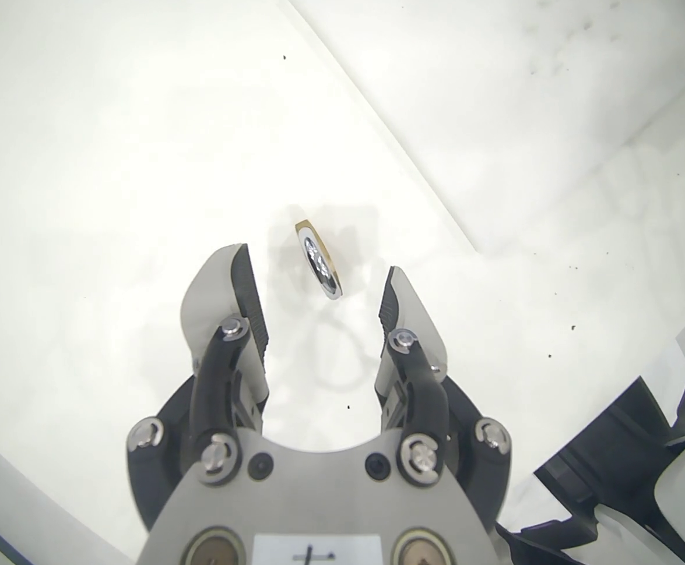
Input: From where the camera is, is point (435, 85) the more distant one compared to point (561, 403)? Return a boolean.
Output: false
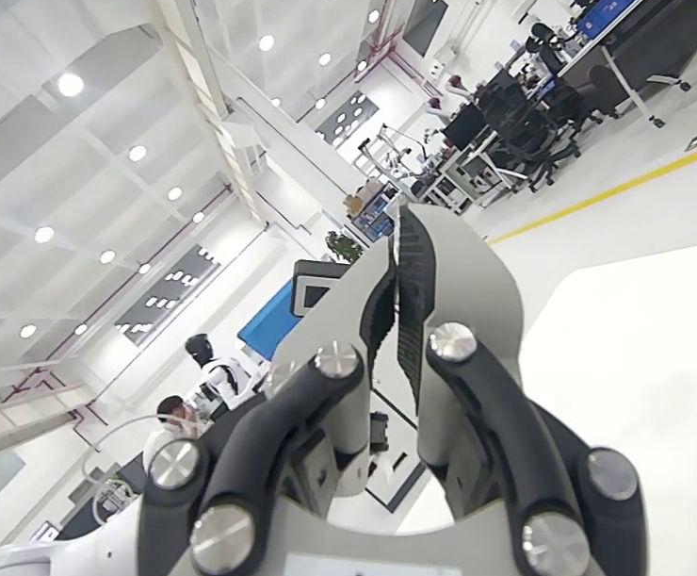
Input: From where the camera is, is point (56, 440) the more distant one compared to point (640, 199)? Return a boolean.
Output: true
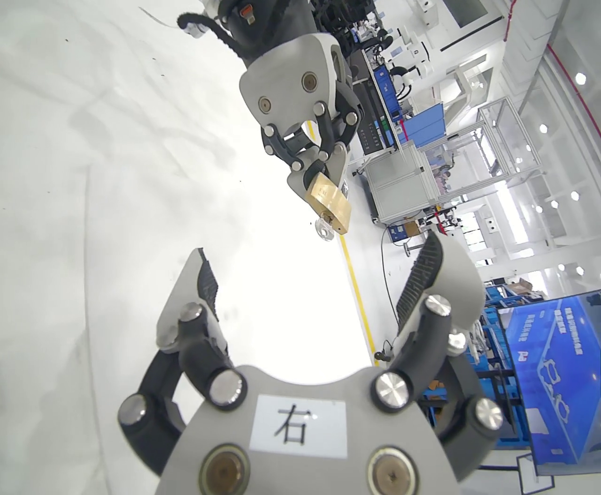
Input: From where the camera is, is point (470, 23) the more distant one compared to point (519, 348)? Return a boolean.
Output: true
